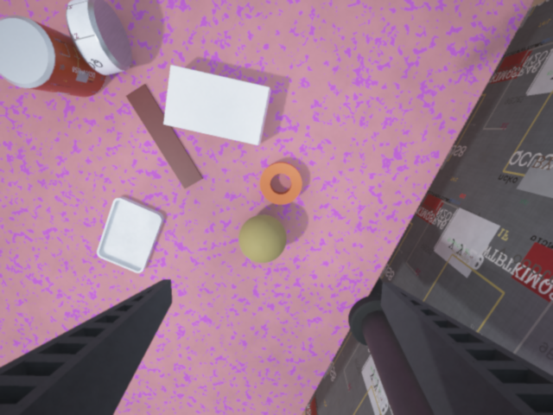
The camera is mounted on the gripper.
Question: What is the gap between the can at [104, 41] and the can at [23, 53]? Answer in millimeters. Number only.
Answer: 9

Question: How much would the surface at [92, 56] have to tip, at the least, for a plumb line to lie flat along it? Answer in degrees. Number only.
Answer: 47

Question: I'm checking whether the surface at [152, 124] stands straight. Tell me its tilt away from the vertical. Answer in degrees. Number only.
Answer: 90

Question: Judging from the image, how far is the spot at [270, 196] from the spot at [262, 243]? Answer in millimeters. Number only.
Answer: 77

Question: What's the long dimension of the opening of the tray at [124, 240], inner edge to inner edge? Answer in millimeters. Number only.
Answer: 104

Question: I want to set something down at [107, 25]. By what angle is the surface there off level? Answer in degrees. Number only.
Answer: 90

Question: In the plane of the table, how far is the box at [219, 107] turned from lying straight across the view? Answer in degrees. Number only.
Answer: 12

